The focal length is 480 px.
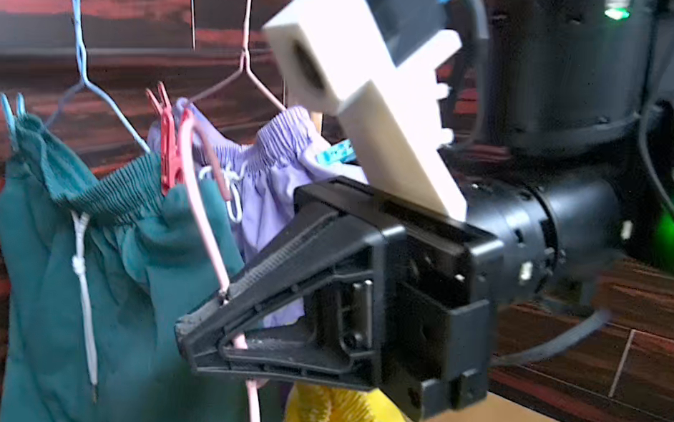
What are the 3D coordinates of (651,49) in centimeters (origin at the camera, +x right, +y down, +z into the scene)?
(10.6, -5.0, 21.1)

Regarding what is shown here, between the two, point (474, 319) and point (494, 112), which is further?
point (494, 112)

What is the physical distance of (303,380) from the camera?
0.184 metres

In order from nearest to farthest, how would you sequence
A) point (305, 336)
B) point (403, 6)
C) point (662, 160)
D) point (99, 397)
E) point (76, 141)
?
1. point (403, 6)
2. point (305, 336)
3. point (662, 160)
4. point (99, 397)
5. point (76, 141)

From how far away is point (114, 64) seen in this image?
2.047ft

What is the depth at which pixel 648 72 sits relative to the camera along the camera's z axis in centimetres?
21.4

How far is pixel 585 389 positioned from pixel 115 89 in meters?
0.802

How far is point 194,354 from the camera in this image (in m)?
0.173

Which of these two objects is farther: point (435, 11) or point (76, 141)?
point (76, 141)

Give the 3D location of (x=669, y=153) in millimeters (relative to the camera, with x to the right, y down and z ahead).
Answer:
(122, -17, 223)

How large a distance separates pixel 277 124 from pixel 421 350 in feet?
1.043

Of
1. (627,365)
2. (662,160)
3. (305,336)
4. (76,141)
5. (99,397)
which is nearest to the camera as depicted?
(305,336)

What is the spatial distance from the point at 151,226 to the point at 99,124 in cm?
35.5

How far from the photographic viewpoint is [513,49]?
0.725 feet

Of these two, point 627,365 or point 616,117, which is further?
point 627,365

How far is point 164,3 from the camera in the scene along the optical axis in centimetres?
67.7

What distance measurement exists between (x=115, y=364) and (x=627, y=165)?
0.382 metres

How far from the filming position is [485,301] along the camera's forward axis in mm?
172

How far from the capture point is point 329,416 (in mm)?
246

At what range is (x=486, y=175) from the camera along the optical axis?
22.9 centimetres

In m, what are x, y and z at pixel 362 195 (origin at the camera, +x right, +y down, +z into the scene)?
(0.009, -0.005, 0.214)

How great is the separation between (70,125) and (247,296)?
1.717ft

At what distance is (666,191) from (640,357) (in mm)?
644
